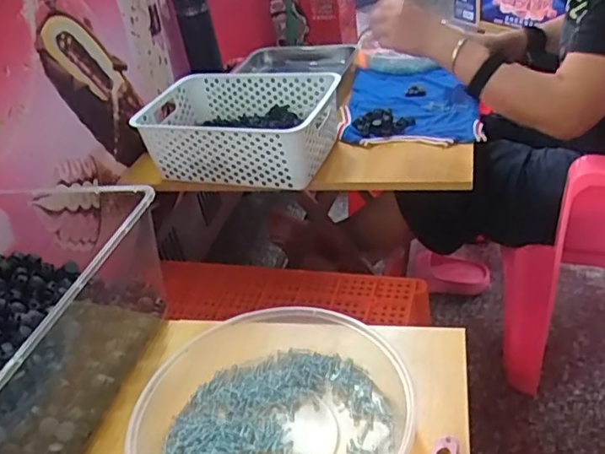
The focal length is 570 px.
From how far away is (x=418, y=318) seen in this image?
0.896 metres

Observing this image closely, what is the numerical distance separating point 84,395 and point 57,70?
1.767ft

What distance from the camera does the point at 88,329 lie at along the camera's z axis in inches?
21.93

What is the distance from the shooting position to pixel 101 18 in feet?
3.091

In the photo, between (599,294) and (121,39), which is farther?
(599,294)

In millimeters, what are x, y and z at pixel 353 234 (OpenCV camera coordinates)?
(111, 16, 1256)

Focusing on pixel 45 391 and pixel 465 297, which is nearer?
pixel 45 391

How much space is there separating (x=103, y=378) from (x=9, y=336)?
103 millimetres

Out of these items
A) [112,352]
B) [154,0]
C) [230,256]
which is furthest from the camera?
[230,256]

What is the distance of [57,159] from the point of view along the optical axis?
2.829 feet

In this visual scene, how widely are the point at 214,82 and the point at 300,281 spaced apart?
0.386 meters

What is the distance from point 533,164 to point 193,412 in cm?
67.4

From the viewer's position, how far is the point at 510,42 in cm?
103.7

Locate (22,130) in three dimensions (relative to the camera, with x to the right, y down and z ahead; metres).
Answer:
(-0.384, -0.132, 0.788)

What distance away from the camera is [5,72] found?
0.756 meters

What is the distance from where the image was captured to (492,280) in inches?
53.35

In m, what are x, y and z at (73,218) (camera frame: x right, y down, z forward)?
(-0.352, -0.012, 0.883)

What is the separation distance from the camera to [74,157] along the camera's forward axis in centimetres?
89.5

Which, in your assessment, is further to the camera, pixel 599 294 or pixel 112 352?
pixel 599 294

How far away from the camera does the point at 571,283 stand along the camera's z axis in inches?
52.94

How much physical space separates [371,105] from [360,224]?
10.47 inches

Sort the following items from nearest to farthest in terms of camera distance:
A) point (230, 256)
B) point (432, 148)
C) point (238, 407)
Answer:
point (238, 407)
point (432, 148)
point (230, 256)

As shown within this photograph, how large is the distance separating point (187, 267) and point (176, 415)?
0.528 meters
